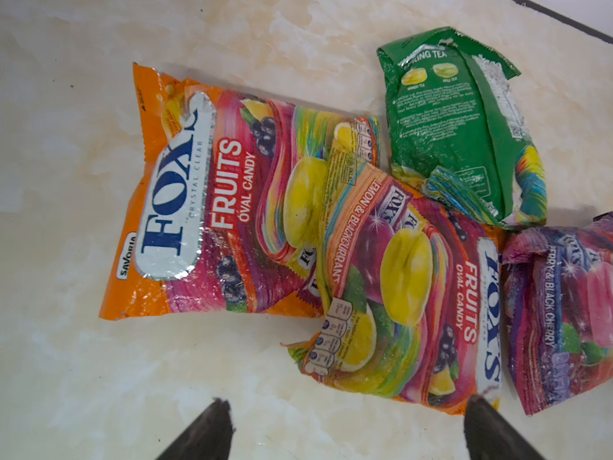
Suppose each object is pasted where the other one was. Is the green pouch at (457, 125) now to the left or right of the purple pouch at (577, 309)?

Right

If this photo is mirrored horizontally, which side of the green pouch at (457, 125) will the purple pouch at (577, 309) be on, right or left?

Left

